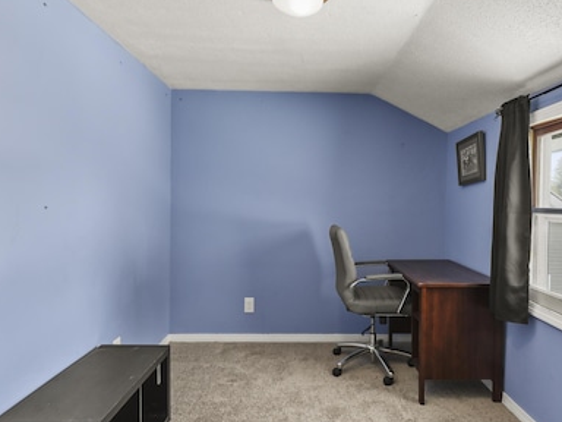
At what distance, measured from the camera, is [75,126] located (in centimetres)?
206

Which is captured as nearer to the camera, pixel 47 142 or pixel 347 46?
pixel 47 142

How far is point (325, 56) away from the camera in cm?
256

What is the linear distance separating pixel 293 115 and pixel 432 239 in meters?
1.80

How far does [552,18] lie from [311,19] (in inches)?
47.1

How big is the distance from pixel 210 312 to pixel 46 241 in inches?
76.0

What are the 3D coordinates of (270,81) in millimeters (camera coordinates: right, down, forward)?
(-69, -1127, 3174)

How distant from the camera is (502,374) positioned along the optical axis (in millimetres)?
2286

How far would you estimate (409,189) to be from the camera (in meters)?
3.39

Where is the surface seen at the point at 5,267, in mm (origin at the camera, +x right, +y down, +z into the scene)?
(-1093, 228, 1583)

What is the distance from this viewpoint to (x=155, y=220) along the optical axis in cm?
325

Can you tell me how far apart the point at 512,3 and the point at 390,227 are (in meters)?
2.19

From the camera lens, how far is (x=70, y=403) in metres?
1.60

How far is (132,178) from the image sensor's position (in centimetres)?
277

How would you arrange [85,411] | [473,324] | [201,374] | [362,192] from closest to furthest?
[85,411]
[473,324]
[201,374]
[362,192]

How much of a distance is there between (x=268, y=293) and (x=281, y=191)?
99 centimetres

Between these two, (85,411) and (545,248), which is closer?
(85,411)

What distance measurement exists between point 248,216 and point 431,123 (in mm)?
1969

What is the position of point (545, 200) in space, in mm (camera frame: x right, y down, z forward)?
(1680, -69, 2113)

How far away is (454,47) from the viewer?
2021mm

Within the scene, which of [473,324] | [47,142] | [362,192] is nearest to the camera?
[47,142]

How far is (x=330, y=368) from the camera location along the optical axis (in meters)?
2.86

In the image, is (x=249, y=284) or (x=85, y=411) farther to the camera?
(x=249, y=284)
